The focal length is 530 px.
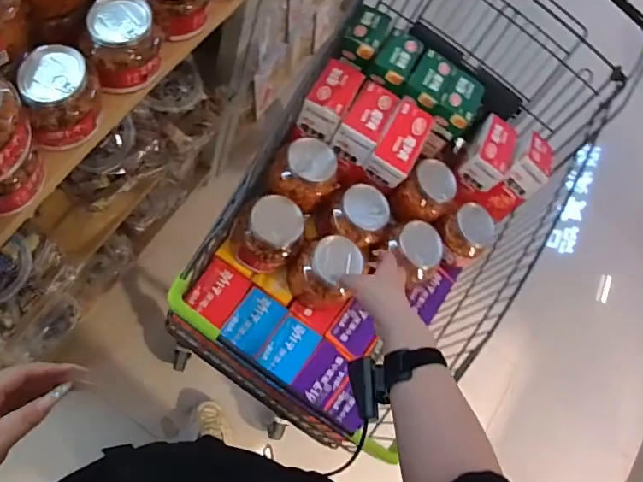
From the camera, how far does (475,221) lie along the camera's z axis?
94.0 centimetres

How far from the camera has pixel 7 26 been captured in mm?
470

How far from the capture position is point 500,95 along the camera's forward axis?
97.7 centimetres

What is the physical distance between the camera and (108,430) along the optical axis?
122.5 centimetres

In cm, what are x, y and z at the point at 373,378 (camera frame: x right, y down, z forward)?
(6.0, 14.7, 55.5)

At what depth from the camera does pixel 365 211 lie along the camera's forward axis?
868 mm

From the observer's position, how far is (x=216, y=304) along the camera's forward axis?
0.81 m

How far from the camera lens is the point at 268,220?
2.604 ft

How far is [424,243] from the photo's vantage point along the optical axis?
87.9 cm

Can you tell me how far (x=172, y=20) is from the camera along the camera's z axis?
633 millimetres
